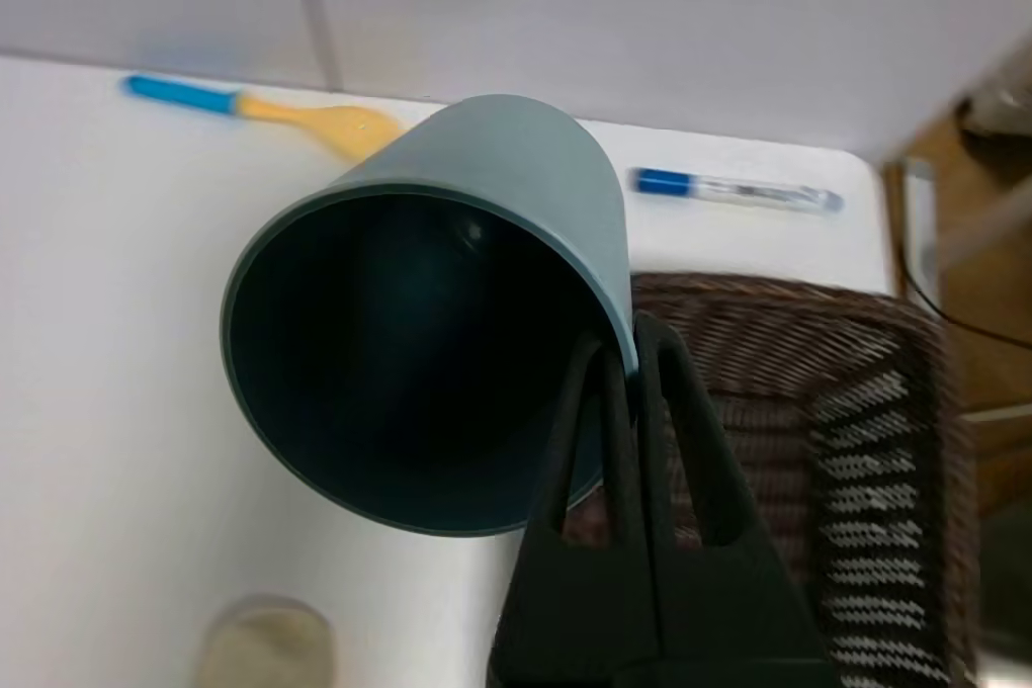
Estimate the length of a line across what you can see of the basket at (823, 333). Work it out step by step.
Actual span ≈ 22.6 cm
Edge pixels: (769, 278), (974, 664)
Apparent span = sqrt((974 - 769)^2 + (664 - 278)^2) = 437 px
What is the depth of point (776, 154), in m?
0.510
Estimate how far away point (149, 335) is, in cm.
39.2
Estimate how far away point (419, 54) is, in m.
0.429
